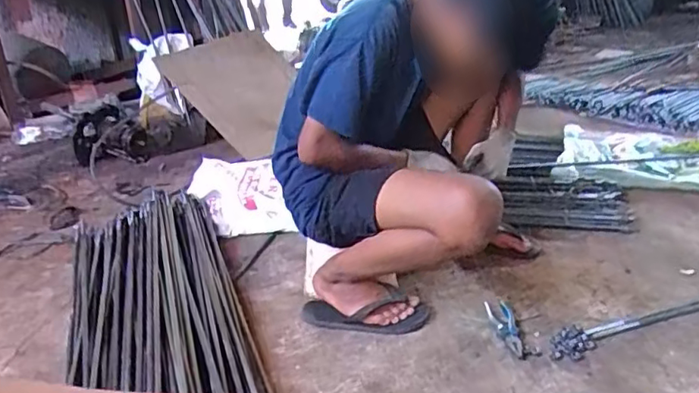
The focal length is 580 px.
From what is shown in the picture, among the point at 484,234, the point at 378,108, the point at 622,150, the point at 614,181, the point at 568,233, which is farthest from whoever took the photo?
the point at 622,150

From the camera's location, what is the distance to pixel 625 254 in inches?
56.85

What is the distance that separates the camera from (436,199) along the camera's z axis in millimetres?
960

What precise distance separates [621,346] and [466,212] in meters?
0.474

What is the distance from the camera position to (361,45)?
3.626ft

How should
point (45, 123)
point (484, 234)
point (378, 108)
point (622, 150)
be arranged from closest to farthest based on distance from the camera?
point (484, 234) → point (378, 108) → point (622, 150) → point (45, 123)

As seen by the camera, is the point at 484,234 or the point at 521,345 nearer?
the point at 484,234

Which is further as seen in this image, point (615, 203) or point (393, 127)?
point (615, 203)

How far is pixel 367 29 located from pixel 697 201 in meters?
1.201

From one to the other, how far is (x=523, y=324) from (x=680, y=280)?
432mm

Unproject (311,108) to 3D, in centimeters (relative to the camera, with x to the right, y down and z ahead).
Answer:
(-7.8, -17.9, 118.6)

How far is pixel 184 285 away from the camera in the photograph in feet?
4.737

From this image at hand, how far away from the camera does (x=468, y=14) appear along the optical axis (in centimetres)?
116.3

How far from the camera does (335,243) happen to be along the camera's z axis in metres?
1.230

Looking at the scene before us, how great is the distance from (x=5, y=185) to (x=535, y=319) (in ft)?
5.980

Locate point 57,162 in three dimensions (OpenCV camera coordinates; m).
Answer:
(-1.156, -0.134, 2.296)

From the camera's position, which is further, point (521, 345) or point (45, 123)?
point (45, 123)

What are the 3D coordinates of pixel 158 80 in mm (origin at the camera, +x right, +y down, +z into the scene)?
(-806, -490, 2436)

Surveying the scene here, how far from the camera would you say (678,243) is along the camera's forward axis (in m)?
1.485

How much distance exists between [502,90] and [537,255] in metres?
0.425

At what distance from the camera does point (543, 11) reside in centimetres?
117.7

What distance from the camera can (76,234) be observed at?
162.0 centimetres

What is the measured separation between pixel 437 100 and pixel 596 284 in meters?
0.563
